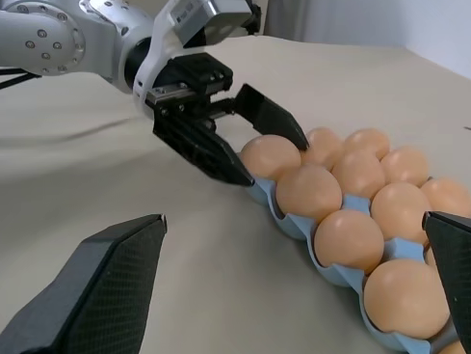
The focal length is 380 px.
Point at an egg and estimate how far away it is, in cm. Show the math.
Location: (404, 299)
Opposite edges: (400, 333), (414, 261)
Size in pixels = √((414 − 400)² + (333 − 261)²) = 73 px
True size ≈ 3.5 cm
Depth = focal length × true size ÷ size in pixels = 380 × 3.5 ÷ 73 = 18.2 cm
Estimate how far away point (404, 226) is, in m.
0.235
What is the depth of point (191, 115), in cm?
27.4
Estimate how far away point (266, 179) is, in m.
0.268
